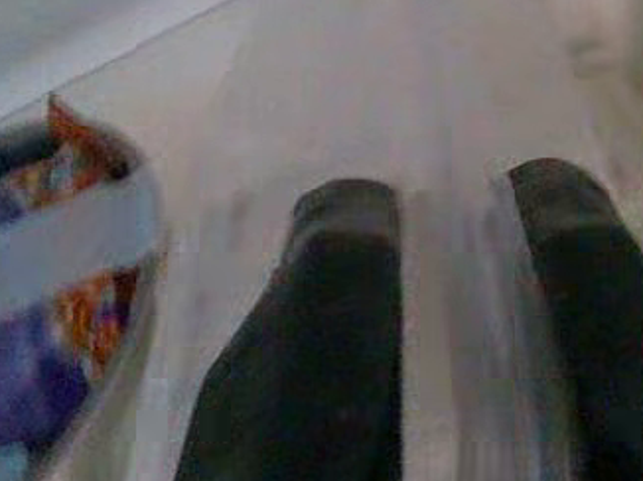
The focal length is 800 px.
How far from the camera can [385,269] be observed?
0.07m

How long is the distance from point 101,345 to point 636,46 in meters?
0.31

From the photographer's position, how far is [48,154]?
257mm

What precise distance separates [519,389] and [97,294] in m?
0.15

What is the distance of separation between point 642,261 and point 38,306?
6.58 inches

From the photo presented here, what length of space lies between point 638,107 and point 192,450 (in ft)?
1.21

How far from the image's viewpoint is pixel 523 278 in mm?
76

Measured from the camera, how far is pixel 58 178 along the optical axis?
0.774 ft

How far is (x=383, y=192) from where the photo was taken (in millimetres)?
90

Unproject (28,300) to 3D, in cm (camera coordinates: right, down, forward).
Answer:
(-7.3, 1.4, 20.8)

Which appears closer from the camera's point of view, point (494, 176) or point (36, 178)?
point (494, 176)

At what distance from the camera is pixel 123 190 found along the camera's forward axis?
22.4 centimetres

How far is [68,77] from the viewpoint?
369 millimetres

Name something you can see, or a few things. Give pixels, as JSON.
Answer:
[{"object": "clear plastic container", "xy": [389, 20]}]

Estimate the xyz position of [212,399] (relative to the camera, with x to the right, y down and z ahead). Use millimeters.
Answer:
(-9, 13, 68)

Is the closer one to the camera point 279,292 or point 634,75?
point 279,292

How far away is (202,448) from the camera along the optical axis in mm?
65

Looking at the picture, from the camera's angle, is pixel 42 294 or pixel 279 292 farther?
pixel 42 294
